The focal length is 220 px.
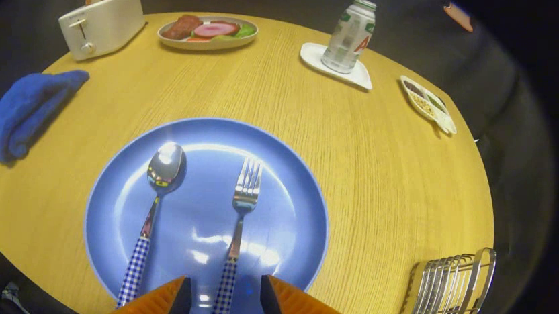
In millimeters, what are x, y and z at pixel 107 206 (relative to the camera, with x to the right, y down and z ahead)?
(-145, 44, 142)

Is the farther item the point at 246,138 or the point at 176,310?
the point at 246,138

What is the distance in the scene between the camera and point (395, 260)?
20.2 centimetres

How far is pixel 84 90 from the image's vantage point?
0.24 m

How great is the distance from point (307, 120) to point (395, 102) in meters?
0.24

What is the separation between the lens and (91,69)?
274mm

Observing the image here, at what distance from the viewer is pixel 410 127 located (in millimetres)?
350

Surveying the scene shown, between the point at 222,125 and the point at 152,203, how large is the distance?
4.23 inches

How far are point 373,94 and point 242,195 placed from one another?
0.33m

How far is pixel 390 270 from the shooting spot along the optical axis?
194 mm

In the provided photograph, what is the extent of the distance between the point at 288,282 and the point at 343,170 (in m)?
0.15

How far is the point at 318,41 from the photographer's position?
466mm

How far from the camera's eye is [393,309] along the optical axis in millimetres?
167

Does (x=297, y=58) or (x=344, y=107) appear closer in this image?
(x=344, y=107)

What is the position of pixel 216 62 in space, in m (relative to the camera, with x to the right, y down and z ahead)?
(-0.091, -0.180, 0.318)

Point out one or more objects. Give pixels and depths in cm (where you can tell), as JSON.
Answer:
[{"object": "bench", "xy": [388, 164], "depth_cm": 27.7}, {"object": "blue plate", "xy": [295, 211], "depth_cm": 19.2}, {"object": "fork", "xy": [232, 251], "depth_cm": 15.6}, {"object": "wire cutlery holder", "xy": [449, 291]}, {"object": "spoon", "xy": [152, 221], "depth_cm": 14.8}]

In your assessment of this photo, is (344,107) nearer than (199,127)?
No

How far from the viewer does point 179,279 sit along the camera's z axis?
0.11 metres
